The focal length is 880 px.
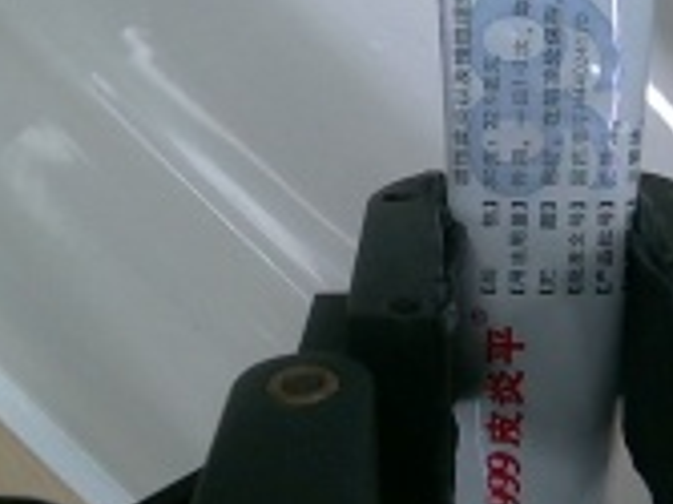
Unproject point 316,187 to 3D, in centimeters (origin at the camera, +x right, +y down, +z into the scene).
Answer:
(-0.5, -2.0, 27.3)

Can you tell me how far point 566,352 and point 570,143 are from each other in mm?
23

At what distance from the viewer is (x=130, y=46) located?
278 mm

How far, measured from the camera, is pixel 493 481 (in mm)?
102

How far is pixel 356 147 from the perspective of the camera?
0.27 m

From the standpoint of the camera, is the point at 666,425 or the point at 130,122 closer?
the point at 666,425

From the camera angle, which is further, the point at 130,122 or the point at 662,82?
the point at 130,122

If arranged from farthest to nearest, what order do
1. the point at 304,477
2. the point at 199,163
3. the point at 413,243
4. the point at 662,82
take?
the point at 199,163 → the point at 662,82 → the point at 413,243 → the point at 304,477

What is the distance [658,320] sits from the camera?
0.265 feet

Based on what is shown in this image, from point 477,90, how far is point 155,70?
0.21 metres

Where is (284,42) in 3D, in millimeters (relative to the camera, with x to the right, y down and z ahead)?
(-15, -64, 268)

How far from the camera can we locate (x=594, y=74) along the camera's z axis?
8.3cm

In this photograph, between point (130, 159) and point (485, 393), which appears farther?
point (130, 159)

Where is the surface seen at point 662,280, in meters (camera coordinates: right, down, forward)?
(0.031, 0.003, 0.081)

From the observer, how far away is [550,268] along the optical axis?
0.09 m

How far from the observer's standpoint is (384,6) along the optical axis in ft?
0.85

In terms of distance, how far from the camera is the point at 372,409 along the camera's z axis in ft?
0.23

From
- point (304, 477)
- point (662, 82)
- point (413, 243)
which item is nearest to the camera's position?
point (304, 477)

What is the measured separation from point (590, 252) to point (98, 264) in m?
0.18

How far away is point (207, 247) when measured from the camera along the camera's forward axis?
0.928ft

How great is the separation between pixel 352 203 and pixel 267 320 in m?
0.05

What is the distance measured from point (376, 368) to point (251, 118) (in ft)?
0.67

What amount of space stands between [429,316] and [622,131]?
0.095ft
